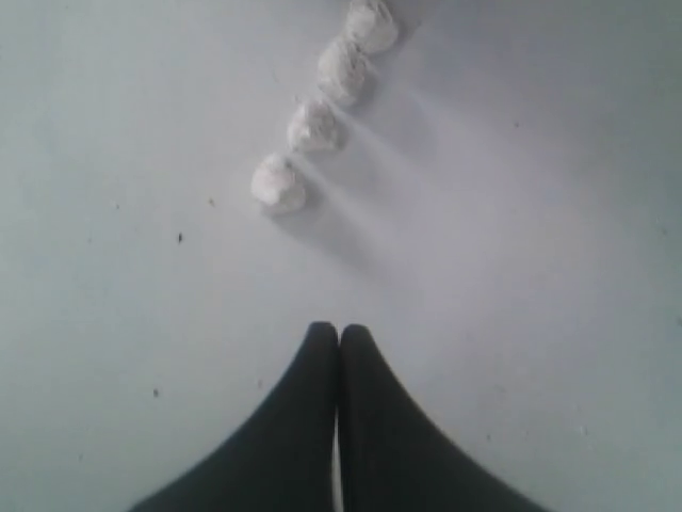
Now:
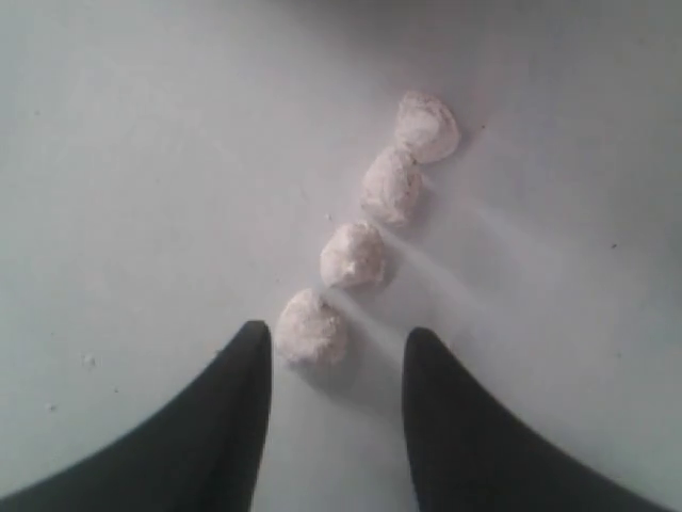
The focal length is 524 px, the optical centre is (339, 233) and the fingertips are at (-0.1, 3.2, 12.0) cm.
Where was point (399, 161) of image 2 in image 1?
[345, 48]
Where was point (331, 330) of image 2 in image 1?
[292, 183]
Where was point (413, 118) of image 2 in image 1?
[358, 13]
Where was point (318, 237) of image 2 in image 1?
[284, 112]
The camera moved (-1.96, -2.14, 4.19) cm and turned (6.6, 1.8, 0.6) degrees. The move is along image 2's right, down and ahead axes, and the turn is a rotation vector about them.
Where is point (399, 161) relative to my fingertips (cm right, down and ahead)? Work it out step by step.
Match in image 1: (345, 48)
Lens distortion: small
Without the rotation = (345, 48) rotated by (-6.6, -1.8, -0.6) degrees = (327, 114)
Shift in x = 327 − 399 = -72 px
Pixels from centre = 327 − 339 = -12 px
Depth = (focal length × move right − pixels from centre × move ahead) / shift = (524 × (-1.96) − (-12) × 4.19) / (-72) = (-1027.04 − (-50.28)) / (-72) = -976.76 / (-72) = 13.6 cm
Right of the camera = (x − centre x) × depth / focal length = (399 − 339) × 13.6 / 524 = 1.6 cm
Down from the camera = (y − centre y) × depth / focal length = (161 − 233) × 13.6 / 524 = -1.9 cm
From the fingertips = (right, down, depth) − fingertips = (1.6, -1.9, 13.6) − (-0.1, 3.2, 12.0) = (1.7, -5.1, 1.6) cm
Between the fingers? no
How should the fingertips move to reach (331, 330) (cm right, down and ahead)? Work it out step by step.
Match in image 1: (292, 183)
Lens distortion: small
Without the rotation = (292, 183) rotated by (-6.6, -1.8, -0.6) degrees = (275, 244)
Shift in y = 244 − 330 = -86 px
Pixels from centre = 244 − 233 = 11 px
Depth = (focal length × move down − pixels from centre × move ahead) / shift = (524 × (-2.14) − 11 × 4.19) / (-86) = (-1121.36 − 46.09) / (-86) = -1167.45 / (-86) = 13.6 cm
Right of the camera = (x − centre x) × depth / focal length = (331 − 339) × 13.6 / 524 = -0.2 cm
Down from the camera = (y − centre y) × depth / focal length = (330 − 233) × 13.6 / 524 = 2.5 cm
From the fingertips = (right, down, depth) − fingertips = (-0.2, 2.5, 13.6) − (-0.1, 3.2, 12.0) = (-0.1, -0.7, 1.6) cm
Between the fingers? no
